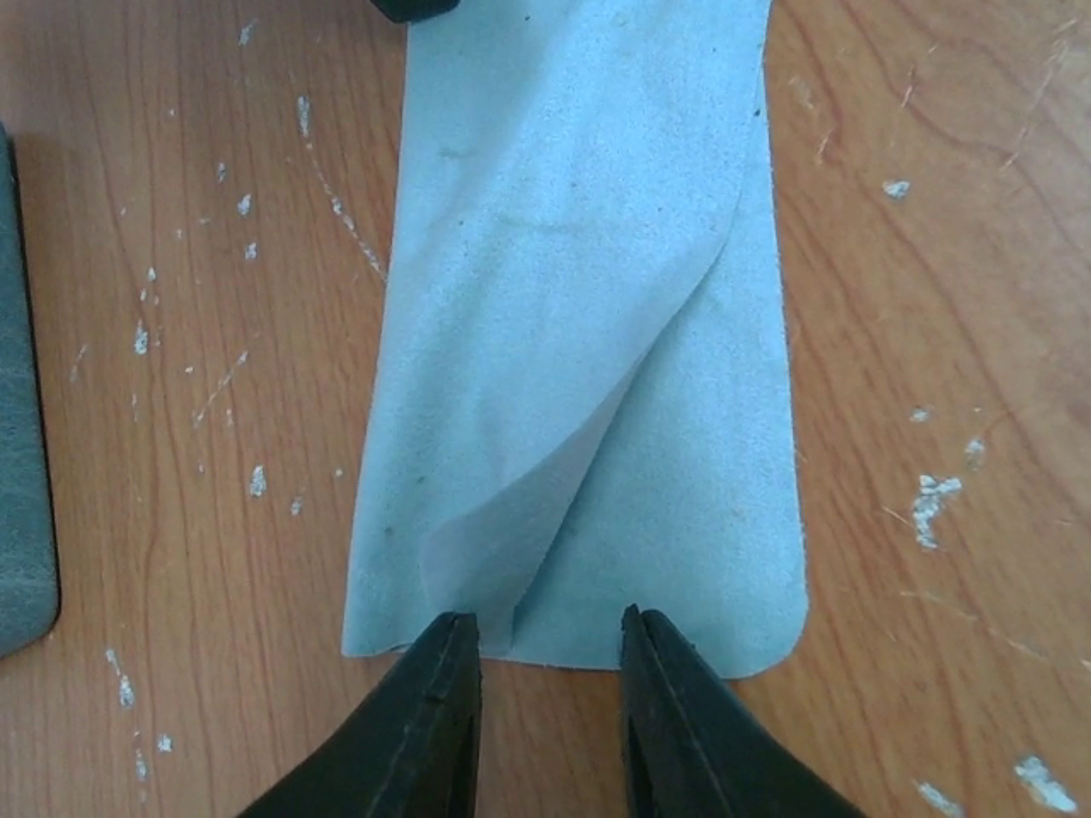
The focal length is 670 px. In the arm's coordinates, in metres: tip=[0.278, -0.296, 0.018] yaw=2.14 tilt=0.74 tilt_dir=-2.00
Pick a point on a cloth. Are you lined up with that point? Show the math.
Cloth: pixel (582, 450)
Spot straight below the gripper: (575, 644)
Gap right in the picture ~ 0.003 m
Gap up in the picture ~ 0.030 m
Picture right, in the arm's axes = (cos(yaw), sin(yaw)) = (cos(2.14), sin(2.14)) = (-0.539, 0.842)
Picture up, in the arm's axes = (-sin(yaw), cos(yaw)) = (-0.842, -0.539)
Move = gap right * picture right + gap up * picture up = 0.003 * (-0.539, 0.842) + 0.030 * (-0.842, -0.539) = (-0.027, -0.014) m
Target = tip + move = (0.278, -0.296) + (-0.027, -0.014) = (0.251, -0.310) m
Distance to move = sqrt((-0.027)**2 + (-0.014)**2) = 0.030 m
Lined up (within 0.02 m)? 0.030 >= 0.02, so no
